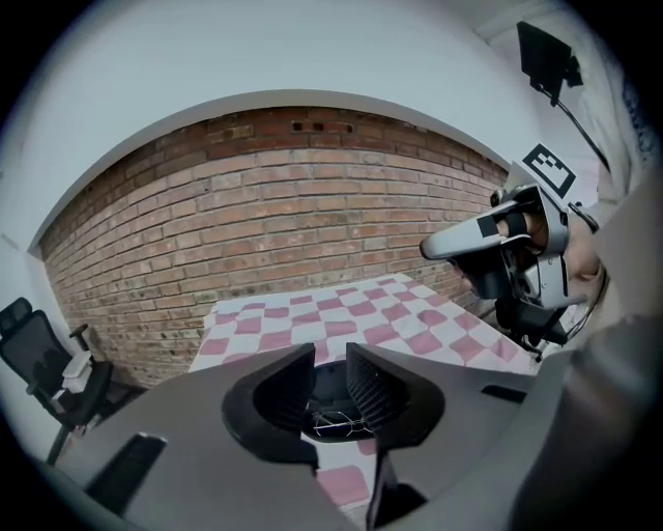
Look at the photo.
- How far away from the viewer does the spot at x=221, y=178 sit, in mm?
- About 430 mm
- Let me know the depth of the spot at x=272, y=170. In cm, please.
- About 46.9 cm
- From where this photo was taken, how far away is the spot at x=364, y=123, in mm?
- About 480 mm
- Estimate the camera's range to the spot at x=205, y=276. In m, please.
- About 0.513 m
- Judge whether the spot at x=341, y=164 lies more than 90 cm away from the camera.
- No
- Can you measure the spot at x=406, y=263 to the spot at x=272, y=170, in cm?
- About 70.3 cm
